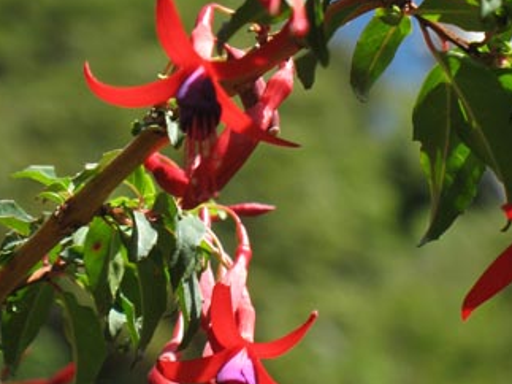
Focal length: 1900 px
Q: Is the sunlit leaf at (83, 340) in front of the surface at (200, 108), as seen from the camera?
A: no
Q: Depth to the red sepal at (501, 272), please. In cm, please. Roughly is fine.
A: approx. 36 cm
Q: How far is the sunlit leaf at (83, 340) away from the red sepal at (501, 272) (cm)? Roughly is fine.
A: approx. 10 cm
Q: I'd like the distance from the camera to the small green leaflet at (444, 153). In cm, please. Roughly is fine.
A: approx. 37 cm
Q: Estimate how far from the lens the surface at (37, 299) is. In cm, please. Roughly is fine.
A: approx. 39 cm
Q: How far away from the viewer does the surface at (430, 10) sit (cm)? Roughly is fine.
A: approx. 35 cm
Q: Could you estimate how far the surface at (167, 203) is from the camera (cm)? Roughly is fine.
A: approx. 36 cm
Q: need distance the small green leaflet at (444, 153) to the surface at (430, 10)
In cm, please. Roughly is fine.
A: approx. 3 cm
